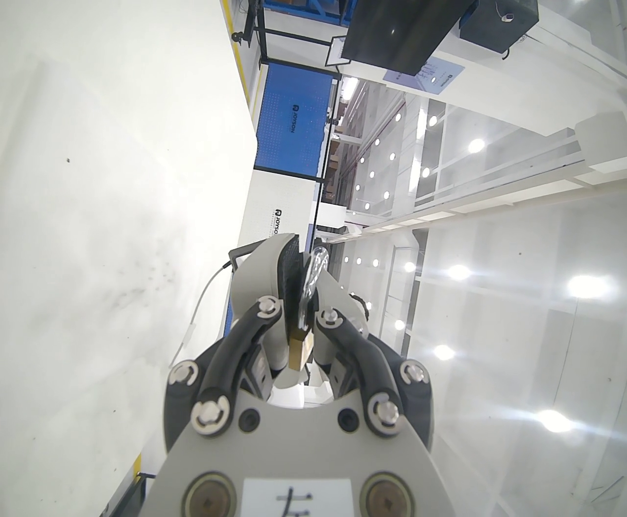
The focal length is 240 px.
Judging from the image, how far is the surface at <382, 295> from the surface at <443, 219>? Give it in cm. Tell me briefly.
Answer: The Euclidean distance from the surface at <382, 295> to the surface at <443, 219> measures 223.0 centimeters.
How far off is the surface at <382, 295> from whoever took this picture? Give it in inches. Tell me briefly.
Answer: Measured from the camera, the surface at <382, 295> is 230.1 inches away.
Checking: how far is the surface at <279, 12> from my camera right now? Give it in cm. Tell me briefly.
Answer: The surface at <279, 12> is at a depth of 218.4 centimeters.
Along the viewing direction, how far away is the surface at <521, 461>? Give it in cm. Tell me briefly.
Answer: Relative to the camera, the surface at <521, 461> sits at a depth of 298.8 centimeters.
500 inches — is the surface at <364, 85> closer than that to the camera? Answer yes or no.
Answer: yes
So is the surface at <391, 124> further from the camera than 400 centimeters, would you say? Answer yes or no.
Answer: yes
